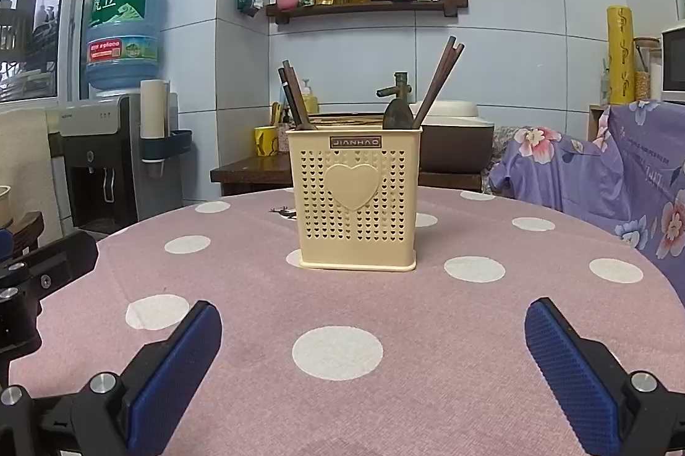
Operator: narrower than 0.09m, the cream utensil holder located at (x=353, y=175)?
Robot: No.
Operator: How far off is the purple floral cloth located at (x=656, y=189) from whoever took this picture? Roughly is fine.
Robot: 0.77m.
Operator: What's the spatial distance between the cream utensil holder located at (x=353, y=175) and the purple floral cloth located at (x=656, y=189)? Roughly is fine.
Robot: 0.83m.
